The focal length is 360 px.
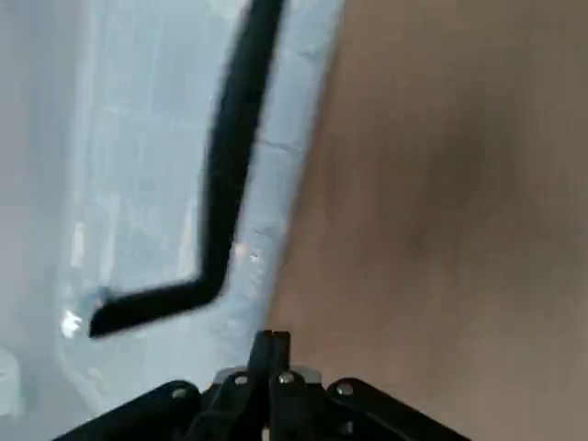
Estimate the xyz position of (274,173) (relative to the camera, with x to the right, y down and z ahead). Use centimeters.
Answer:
(-1.2, -2.8, 20.4)

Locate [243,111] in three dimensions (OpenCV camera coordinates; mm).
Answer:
(-26, -56, 179)

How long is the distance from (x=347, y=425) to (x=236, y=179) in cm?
12.6

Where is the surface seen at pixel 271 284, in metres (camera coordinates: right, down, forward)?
(-0.014, 0.038, 0.215)

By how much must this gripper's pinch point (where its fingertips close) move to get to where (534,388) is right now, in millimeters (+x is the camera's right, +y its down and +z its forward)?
(116, 20, 2)

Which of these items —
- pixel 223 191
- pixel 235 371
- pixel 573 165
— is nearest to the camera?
pixel 235 371

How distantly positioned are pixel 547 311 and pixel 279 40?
7.17 inches

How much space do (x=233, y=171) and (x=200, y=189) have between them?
0.139ft

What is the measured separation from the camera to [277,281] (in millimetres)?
230

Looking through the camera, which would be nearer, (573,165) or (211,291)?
(573,165)

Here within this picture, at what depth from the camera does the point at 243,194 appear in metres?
0.20

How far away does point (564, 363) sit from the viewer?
151 mm

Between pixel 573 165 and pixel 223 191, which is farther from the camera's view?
pixel 223 191

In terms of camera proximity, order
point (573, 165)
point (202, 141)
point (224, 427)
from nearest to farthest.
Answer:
point (224, 427)
point (573, 165)
point (202, 141)

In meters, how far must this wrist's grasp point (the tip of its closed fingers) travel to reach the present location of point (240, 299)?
0.07

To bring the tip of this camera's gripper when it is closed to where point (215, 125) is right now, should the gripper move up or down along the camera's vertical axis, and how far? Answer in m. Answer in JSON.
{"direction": "up", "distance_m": 0.110}

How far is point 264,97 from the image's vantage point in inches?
7.66

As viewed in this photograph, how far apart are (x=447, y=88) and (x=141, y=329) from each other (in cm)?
25.4

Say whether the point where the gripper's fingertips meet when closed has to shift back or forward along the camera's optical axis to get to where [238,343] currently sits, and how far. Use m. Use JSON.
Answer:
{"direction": "forward", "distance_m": 0.069}

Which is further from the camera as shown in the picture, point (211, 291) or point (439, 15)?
point (211, 291)

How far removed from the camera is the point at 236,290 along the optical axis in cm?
22.2

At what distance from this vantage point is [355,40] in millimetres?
186

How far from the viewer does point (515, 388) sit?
0.16 meters

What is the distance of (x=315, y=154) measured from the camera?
205 millimetres

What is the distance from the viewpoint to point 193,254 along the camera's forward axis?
8.93 inches

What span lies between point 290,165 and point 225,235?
2.10 inches

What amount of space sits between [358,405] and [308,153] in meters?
0.15
